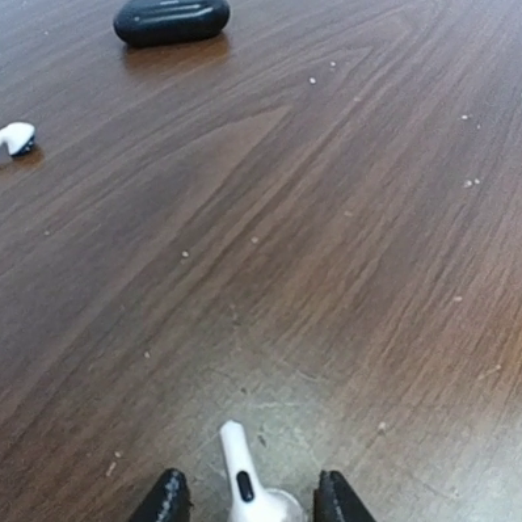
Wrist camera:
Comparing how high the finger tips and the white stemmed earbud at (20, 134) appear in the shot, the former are lower.
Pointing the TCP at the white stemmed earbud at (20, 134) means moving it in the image up.
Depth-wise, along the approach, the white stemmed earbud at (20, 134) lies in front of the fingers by 11.3 centimeters.
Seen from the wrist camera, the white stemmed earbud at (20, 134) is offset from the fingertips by 10.1 centimeters left.
